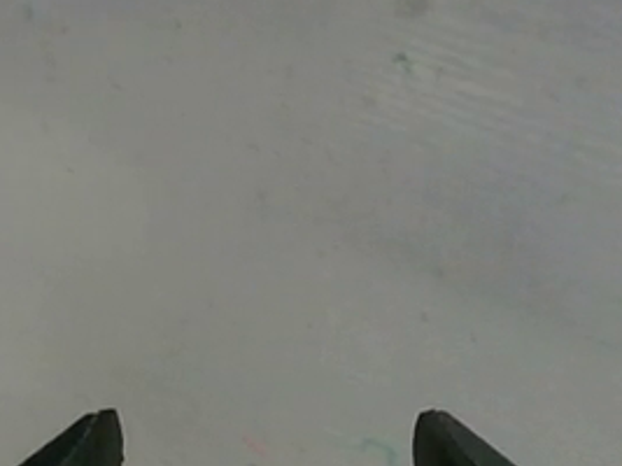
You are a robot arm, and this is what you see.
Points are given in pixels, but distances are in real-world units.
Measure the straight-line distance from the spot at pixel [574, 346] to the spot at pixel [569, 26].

Roughly 0.099m

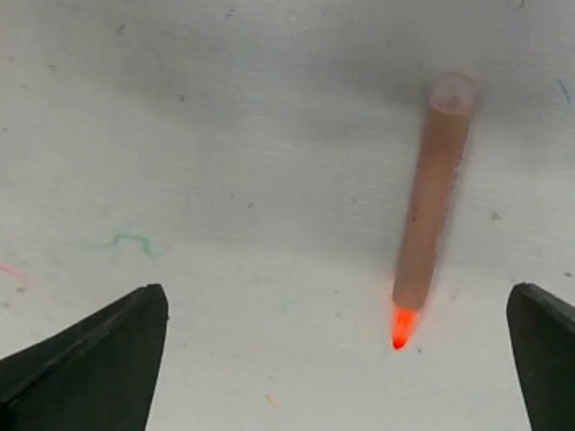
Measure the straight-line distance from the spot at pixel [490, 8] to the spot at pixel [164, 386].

Roughly 0.210m

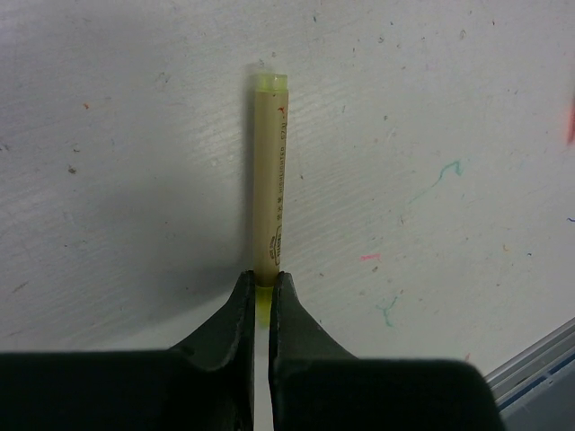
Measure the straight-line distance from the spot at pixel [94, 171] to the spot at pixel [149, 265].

Roughly 0.041m

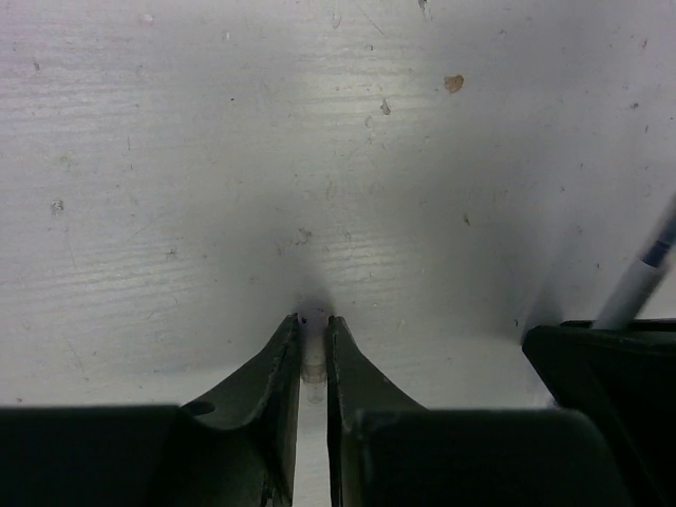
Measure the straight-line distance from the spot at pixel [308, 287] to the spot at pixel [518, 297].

Roughly 0.085m

